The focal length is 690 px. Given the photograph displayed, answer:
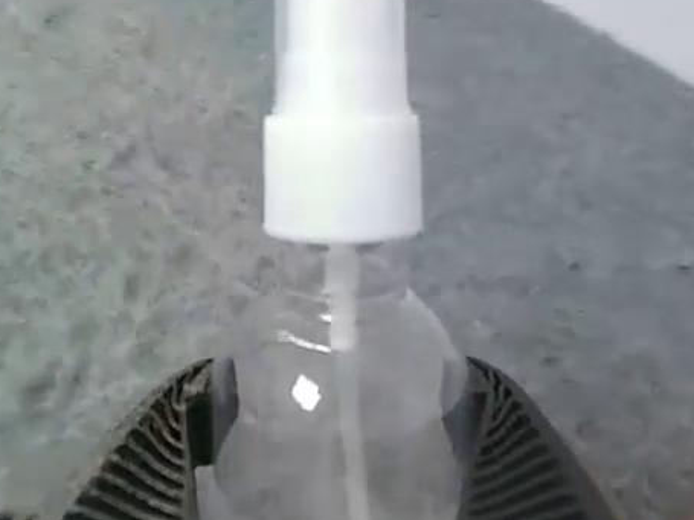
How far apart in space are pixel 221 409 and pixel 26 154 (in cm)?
25.3

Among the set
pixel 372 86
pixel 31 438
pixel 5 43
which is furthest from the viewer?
pixel 5 43

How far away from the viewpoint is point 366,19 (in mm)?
102

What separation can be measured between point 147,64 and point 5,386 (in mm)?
178

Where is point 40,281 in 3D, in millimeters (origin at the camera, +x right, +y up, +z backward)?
(-129, -9, -295)

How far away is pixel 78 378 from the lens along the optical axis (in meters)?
0.28

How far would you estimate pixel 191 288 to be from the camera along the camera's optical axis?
0.982 feet

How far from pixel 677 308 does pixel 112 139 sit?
0.925 feet

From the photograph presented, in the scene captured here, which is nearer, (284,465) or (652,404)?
(284,465)

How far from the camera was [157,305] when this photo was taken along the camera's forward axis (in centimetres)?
29.4

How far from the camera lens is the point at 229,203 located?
32.3 cm

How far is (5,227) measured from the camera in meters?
0.31

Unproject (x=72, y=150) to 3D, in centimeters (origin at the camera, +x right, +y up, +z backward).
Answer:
(-13.0, 5.2, -33.0)

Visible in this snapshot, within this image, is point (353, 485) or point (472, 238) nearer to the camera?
point (353, 485)

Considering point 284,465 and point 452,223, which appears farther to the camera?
point 452,223

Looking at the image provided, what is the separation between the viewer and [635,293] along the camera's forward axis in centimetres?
32.4

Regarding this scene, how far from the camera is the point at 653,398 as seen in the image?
298mm

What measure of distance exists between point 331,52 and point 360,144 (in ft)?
0.05

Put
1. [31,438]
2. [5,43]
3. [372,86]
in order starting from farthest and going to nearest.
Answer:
1. [5,43]
2. [31,438]
3. [372,86]

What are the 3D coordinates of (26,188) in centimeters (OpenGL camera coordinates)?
(-14.5, 3.3, -31.7)

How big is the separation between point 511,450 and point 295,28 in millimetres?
70

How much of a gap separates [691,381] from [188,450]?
0.879ft

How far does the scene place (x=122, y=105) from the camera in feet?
1.14
